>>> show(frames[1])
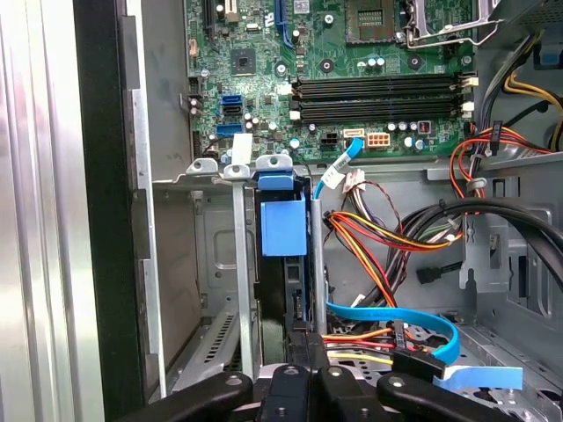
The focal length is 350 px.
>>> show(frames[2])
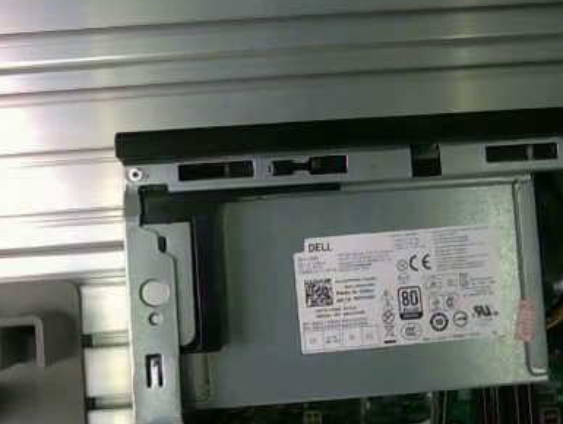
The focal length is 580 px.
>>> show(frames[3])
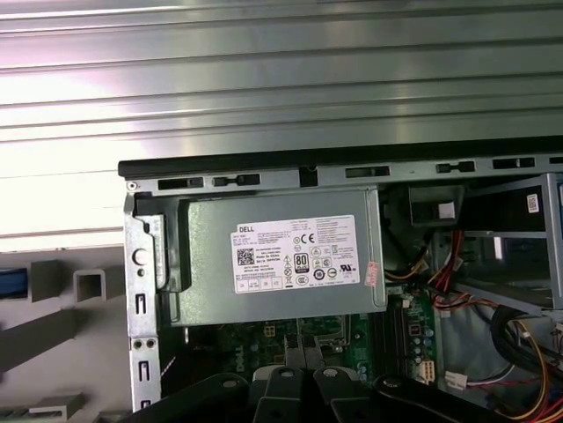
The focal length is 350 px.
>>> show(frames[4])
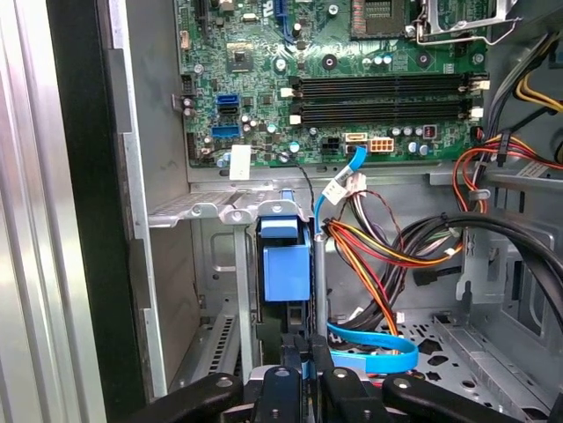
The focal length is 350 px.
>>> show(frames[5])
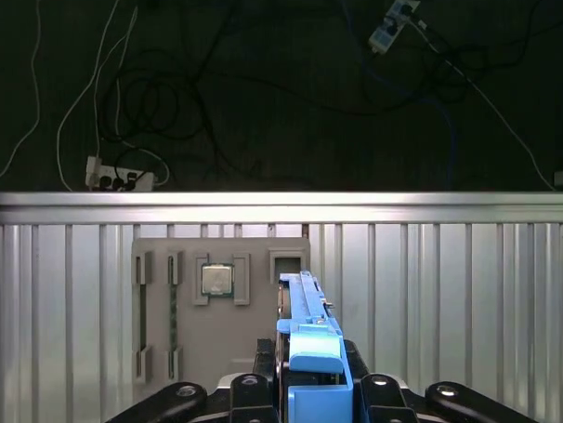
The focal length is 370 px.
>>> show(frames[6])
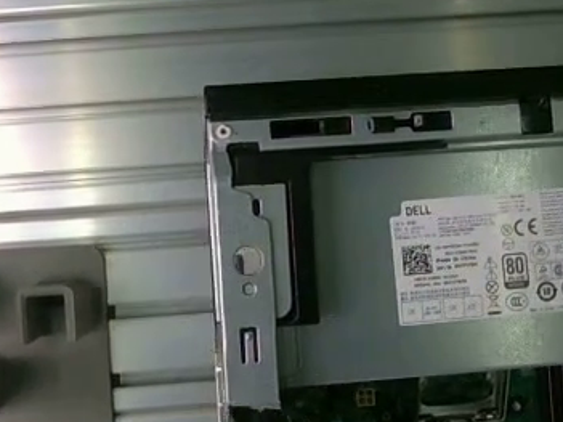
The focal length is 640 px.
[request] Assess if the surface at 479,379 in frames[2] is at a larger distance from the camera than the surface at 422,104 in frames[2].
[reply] nope
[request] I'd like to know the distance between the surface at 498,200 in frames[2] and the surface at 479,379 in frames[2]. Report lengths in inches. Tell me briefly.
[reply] It comes to 2.7 inches.
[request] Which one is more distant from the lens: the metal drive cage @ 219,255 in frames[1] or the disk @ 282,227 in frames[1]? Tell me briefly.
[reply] The metal drive cage is the more distant one.
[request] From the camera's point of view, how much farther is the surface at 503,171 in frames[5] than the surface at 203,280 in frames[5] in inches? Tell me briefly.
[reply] By about 34.6 inches.
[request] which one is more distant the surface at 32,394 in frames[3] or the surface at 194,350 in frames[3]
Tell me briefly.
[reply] The surface at 32,394 in frames[3] is farther.
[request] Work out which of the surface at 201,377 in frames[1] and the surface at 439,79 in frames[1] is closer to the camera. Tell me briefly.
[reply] The surface at 201,377 in frames[1] is in front.
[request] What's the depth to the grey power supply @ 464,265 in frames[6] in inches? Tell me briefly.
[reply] Approximately 8.9 inches.
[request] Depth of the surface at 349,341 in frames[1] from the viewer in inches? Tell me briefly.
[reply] The surface at 349,341 in frames[1] sits about 6.7 inches away.
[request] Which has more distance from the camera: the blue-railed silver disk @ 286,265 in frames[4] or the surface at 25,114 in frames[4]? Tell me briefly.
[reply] The surface at 25,114 in frames[4] is more distant.
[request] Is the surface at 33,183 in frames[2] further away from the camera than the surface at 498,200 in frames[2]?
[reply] yep
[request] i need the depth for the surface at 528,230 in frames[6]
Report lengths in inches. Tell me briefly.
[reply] The depth is 9.0 inches.
